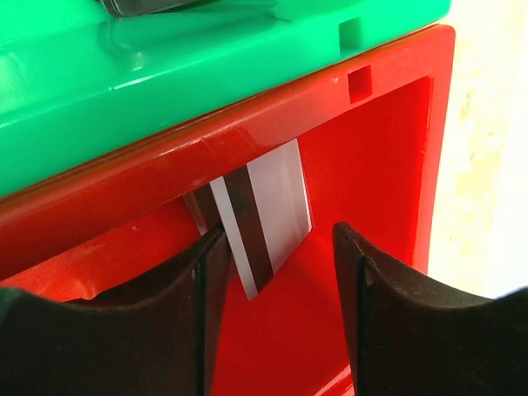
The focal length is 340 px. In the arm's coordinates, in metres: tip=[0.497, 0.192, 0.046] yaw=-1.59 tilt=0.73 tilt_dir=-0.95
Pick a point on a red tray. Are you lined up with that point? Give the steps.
Red tray: at (364, 117)
Spot straight below the gripper: (271, 219)
Offset right in the image ≈ 0.016 m
Offset up in the image ≈ 0.052 m
Image right, in the arm's axes = (cos(yaw), sin(yaw)) = (cos(-1.59), sin(-1.59)) = (-0.019, -1.000)
Image up, in the arm's axes = (-sin(yaw), cos(yaw)) = (1.000, -0.019)
Move = offset right × image right + offset up × image up = 0.016 × (-0.019, -1.000) + 0.052 × (1.000, -0.019) = (0.052, -0.017) m
New position = tip + move = (0.497, 0.192) + (0.052, -0.017) = (0.549, 0.175) m
Length of the move = √(0.052² + (-0.017)²) = 0.055 m
Lined up (within 0.02 m)? 0.055 ≥ 0.02, so no
